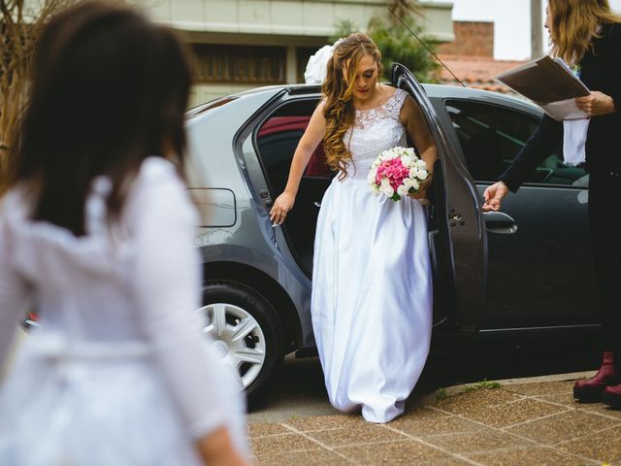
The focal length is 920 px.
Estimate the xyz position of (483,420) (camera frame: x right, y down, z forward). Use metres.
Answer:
(0.81, 0.88, 4.30)

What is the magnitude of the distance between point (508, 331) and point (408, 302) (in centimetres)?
69

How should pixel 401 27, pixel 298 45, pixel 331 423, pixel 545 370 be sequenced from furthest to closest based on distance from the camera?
1. pixel 298 45
2. pixel 401 27
3. pixel 545 370
4. pixel 331 423

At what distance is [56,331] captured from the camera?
1.59m

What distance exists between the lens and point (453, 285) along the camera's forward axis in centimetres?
457

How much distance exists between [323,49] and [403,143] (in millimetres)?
876

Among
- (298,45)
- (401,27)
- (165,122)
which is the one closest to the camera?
(165,122)

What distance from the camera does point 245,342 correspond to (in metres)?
4.72

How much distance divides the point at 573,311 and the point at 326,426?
5.42 ft

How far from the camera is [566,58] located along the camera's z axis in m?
4.29

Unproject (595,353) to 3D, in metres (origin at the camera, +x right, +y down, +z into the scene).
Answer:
(1.87, 0.79, 6.03)

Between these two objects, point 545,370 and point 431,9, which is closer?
point 545,370

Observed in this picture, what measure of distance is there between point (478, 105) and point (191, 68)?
368cm

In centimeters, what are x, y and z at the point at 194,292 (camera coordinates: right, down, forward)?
(-20, 10, 156)

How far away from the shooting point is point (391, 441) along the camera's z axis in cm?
405

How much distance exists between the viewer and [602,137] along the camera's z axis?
4258mm

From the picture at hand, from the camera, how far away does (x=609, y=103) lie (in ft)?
13.6

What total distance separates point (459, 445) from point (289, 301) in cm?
127

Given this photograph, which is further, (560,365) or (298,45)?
(298,45)

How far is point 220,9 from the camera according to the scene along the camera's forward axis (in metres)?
14.8

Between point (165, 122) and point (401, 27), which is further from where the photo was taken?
point (401, 27)

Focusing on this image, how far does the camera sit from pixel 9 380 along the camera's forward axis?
1.60 metres

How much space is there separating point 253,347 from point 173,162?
10.3 feet
